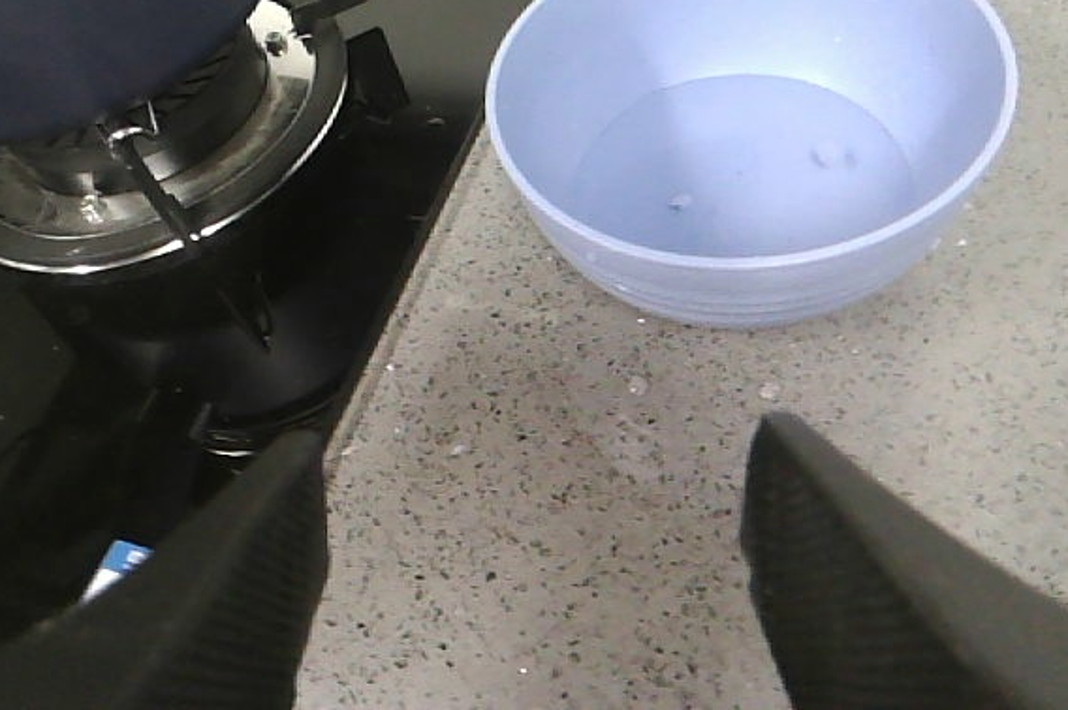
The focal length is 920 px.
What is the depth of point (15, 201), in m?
0.37
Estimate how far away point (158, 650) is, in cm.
6.8
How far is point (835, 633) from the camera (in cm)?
8.8
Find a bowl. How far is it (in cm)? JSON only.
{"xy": [747, 113], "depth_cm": 33.6}
